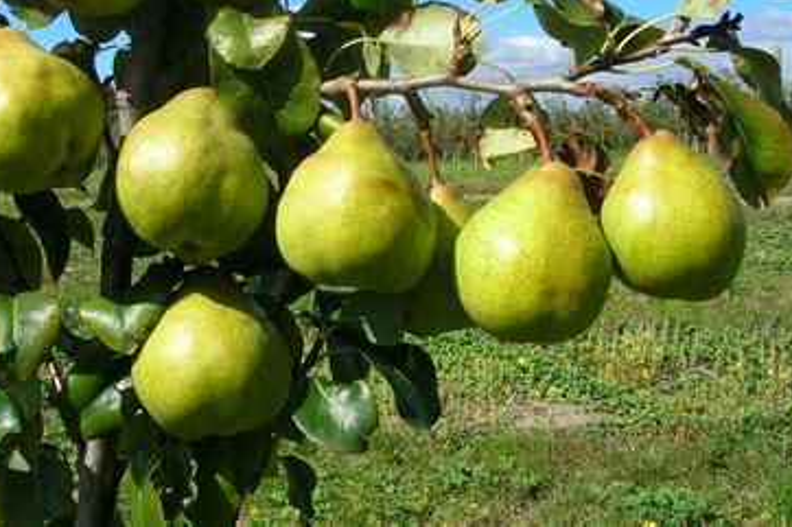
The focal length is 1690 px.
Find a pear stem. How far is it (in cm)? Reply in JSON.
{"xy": [425, 136], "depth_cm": 91.9}
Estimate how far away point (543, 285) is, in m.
0.820
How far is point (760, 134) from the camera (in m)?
0.870
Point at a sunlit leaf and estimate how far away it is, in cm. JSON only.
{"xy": [755, 145], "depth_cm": 87.5}
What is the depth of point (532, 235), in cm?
82.6
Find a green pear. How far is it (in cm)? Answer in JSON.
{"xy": [534, 259], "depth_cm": 82.2}
